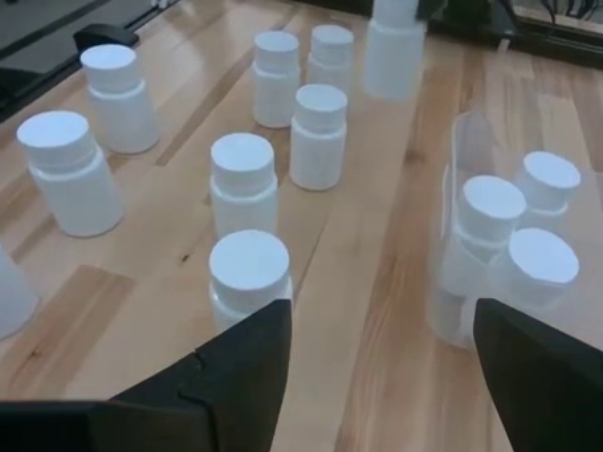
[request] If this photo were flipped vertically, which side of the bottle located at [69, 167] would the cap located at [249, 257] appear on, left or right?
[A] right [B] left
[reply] [A]
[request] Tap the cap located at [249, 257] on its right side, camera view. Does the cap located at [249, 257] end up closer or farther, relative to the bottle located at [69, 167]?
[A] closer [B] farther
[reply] [A]
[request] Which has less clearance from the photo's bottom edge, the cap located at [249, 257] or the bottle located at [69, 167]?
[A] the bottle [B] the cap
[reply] [B]
